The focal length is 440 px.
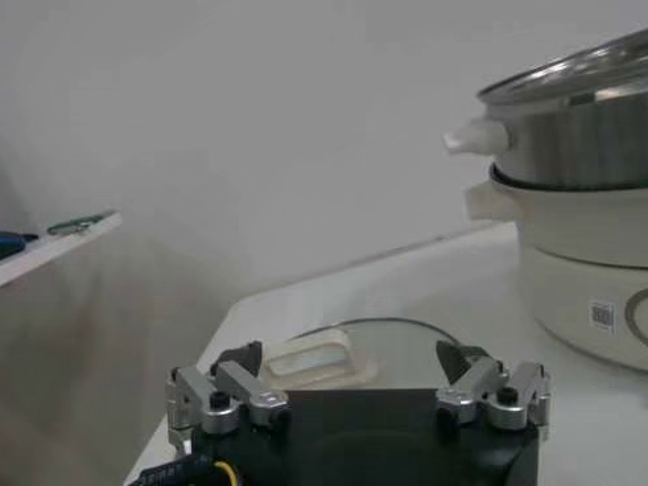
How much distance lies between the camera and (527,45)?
0.606 meters

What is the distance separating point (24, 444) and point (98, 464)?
17.3 cm

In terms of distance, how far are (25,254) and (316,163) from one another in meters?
0.410

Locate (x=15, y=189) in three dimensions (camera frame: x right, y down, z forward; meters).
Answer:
(-0.555, -0.096, 0.777)

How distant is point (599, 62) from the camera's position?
1.444ft

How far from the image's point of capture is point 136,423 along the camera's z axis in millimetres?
895

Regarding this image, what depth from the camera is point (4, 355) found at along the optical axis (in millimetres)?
889

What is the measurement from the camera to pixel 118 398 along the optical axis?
34.67 inches

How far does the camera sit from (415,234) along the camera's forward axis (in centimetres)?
70.7

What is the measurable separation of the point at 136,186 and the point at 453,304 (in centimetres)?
55.6

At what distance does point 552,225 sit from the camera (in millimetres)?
324

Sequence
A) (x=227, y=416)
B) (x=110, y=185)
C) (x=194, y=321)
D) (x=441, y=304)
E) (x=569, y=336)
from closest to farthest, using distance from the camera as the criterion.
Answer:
(x=227, y=416), (x=569, y=336), (x=441, y=304), (x=110, y=185), (x=194, y=321)

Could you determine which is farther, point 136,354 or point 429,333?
point 136,354

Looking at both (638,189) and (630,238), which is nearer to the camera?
(638,189)

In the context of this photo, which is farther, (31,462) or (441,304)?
(31,462)

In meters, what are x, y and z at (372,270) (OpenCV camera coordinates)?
(0.077, 0.042, 0.679)

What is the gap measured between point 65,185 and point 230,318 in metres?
0.386

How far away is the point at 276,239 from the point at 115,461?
0.637 metres

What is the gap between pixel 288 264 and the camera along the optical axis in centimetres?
74.9

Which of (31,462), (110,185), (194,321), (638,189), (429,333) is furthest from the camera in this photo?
(31,462)

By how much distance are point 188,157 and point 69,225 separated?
216 mm

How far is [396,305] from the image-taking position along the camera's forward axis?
0.540 m

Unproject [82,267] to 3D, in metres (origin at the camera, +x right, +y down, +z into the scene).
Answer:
(-0.449, 0.045, 0.805)
